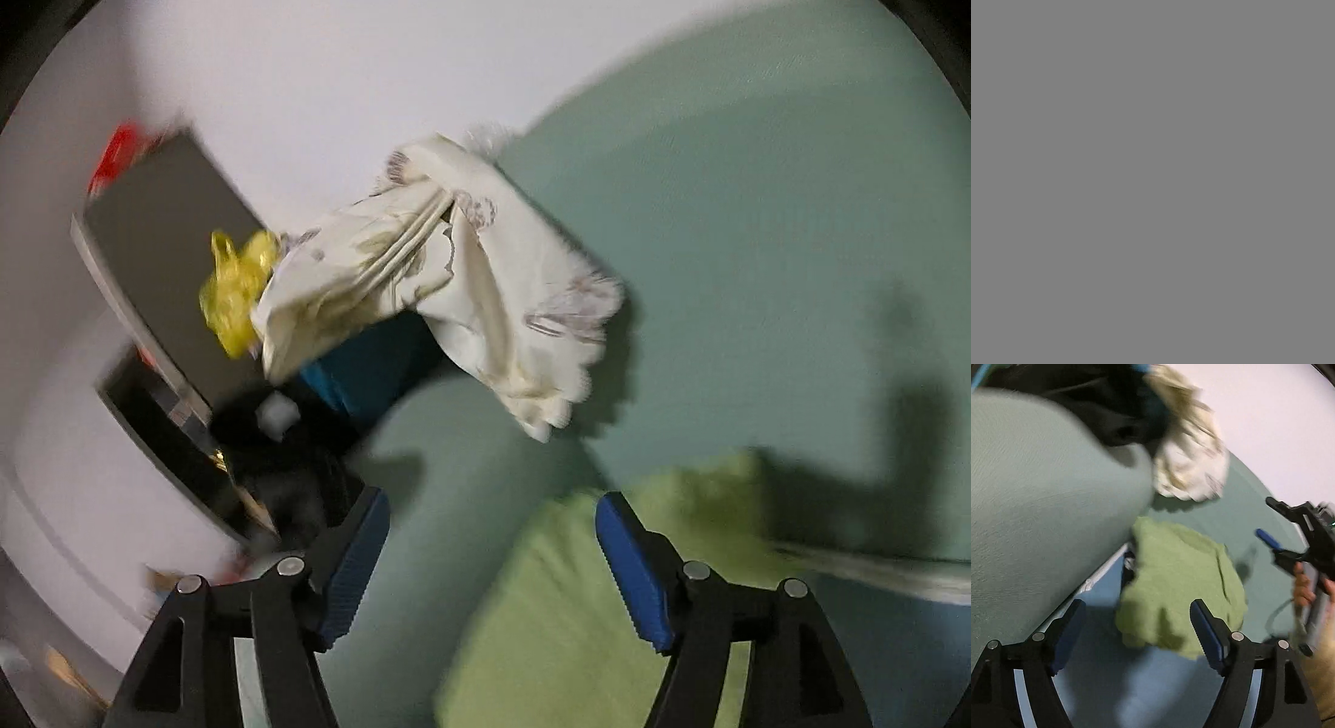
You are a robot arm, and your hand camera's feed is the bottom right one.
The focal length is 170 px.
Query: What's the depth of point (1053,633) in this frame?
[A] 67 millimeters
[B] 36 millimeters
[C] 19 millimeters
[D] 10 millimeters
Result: A
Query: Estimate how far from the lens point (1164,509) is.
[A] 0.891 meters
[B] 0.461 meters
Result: B
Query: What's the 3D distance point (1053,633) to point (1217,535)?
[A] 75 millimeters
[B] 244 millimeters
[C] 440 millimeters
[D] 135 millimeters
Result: C
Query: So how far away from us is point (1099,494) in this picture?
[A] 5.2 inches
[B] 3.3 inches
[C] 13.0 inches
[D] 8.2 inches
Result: D
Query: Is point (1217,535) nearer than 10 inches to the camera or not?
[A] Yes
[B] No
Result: B
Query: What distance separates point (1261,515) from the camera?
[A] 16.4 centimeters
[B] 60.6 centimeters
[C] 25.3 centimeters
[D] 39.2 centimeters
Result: D
